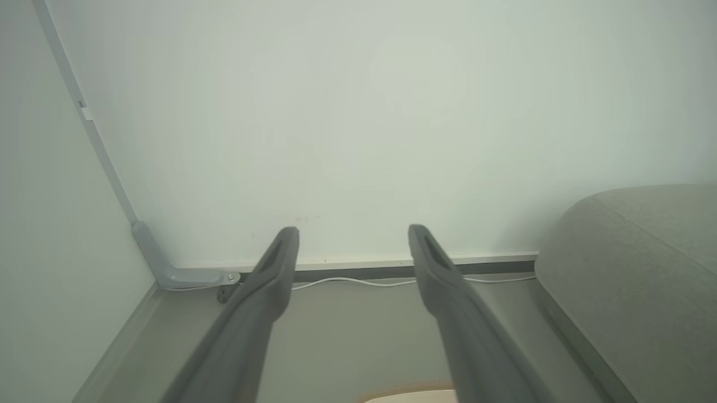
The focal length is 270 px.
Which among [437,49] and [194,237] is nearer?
[437,49]

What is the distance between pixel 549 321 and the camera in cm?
68.1

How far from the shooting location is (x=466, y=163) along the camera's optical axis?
0.638m

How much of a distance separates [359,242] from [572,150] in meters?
0.564

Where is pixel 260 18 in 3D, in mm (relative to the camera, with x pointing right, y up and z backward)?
(-171, 336, -462)

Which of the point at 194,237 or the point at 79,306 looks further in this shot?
the point at 194,237

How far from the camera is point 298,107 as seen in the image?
548mm

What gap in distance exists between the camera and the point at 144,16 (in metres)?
0.444

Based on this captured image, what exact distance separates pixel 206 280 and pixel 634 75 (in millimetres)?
1105

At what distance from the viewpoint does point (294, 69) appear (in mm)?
510

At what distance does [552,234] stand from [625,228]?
0.159 meters

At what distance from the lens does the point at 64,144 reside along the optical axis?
0.456 meters

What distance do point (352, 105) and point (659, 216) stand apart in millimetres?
575

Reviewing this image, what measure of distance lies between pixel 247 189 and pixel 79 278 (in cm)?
35.3

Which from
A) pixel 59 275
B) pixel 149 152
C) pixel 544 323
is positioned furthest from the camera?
pixel 544 323

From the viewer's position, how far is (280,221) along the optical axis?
27.43 inches

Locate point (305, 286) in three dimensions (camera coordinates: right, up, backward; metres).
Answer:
(-0.156, -0.212, -0.779)

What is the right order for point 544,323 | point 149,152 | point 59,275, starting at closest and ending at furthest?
point 59,275 → point 149,152 → point 544,323

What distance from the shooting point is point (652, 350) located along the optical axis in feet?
1.256

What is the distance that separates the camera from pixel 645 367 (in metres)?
0.391

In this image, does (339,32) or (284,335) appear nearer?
(339,32)

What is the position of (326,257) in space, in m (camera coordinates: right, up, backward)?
(-0.094, -0.125, -0.771)

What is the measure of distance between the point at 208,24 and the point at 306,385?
0.703 meters
